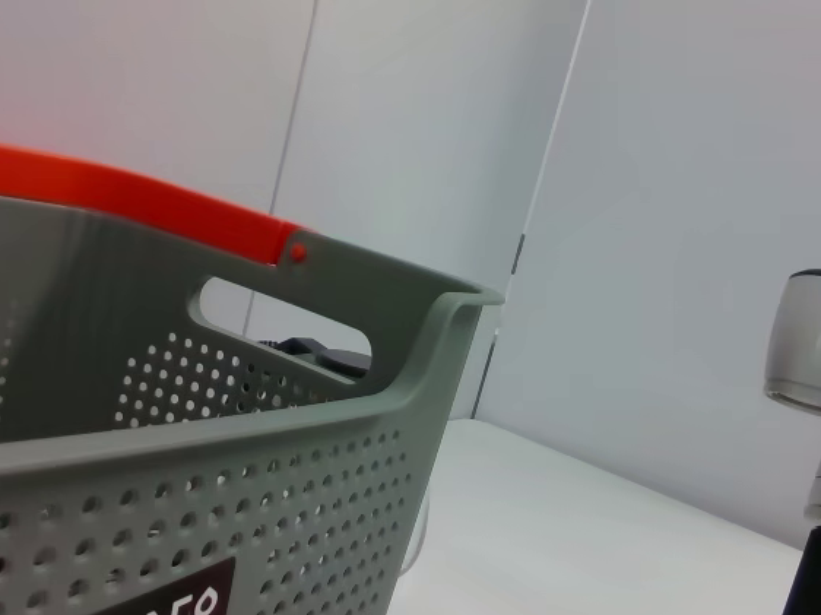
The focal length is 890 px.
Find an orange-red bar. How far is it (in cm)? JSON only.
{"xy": [22, 174], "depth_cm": 43.3}
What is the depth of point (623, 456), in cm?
91.4
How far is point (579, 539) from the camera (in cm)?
69.0
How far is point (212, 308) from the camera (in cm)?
59.5
